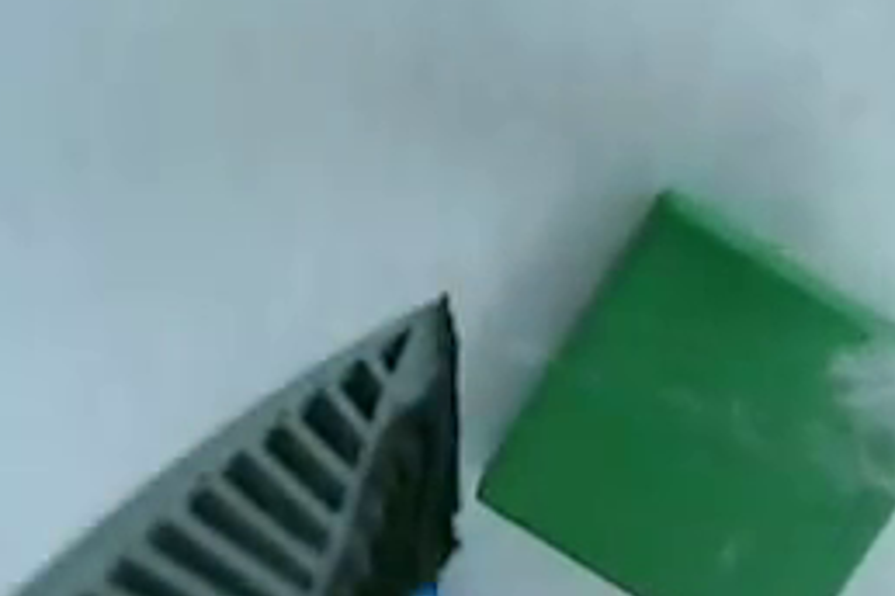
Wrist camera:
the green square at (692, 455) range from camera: 6 inches
